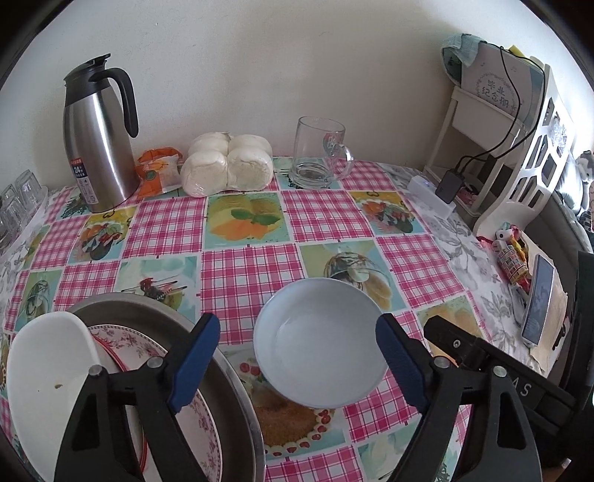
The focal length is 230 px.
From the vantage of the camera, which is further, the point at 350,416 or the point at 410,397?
the point at 350,416

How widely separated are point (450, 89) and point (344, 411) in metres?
0.743

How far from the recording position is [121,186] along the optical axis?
30.3cm

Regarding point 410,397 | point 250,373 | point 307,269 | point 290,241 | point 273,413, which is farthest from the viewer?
point 290,241

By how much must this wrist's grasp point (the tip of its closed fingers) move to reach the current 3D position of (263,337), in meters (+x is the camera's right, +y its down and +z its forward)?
(-0.026, 0.031, 0.041)

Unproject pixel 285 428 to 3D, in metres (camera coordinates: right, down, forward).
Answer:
(-0.009, 0.155, 0.161)

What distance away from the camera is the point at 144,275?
237 mm

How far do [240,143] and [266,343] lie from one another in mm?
305

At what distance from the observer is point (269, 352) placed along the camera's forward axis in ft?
0.566

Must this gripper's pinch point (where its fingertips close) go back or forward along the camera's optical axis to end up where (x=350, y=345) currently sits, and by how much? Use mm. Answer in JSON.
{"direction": "forward", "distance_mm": 64}

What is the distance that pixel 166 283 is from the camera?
9.32 inches

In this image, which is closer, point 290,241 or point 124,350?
point 124,350

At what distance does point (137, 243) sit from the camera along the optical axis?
10.41 inches

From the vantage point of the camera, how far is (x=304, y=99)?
15.86 inches

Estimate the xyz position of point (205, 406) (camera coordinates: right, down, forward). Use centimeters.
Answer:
(-6.2, 10.3, 12.0)

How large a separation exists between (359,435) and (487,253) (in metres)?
0.441

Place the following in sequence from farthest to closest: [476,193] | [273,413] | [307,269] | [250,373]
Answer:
[476,193] > [307,269] > [250,373] > [273,413]

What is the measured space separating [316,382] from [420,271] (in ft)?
0.736

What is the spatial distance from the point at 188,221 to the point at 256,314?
17.3cm

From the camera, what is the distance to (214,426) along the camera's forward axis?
0.113 metres

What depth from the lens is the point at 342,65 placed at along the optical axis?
1.148ft

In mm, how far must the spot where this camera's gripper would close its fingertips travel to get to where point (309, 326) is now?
81

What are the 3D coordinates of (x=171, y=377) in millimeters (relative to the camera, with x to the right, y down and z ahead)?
(-43, 42, 61)

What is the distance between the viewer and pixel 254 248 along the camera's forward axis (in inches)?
11.30

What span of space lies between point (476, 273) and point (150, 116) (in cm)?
70.9

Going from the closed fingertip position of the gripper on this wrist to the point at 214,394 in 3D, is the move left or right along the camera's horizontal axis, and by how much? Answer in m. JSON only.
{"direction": "left", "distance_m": 0.057}

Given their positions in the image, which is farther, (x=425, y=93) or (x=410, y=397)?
(x=425, y=93)
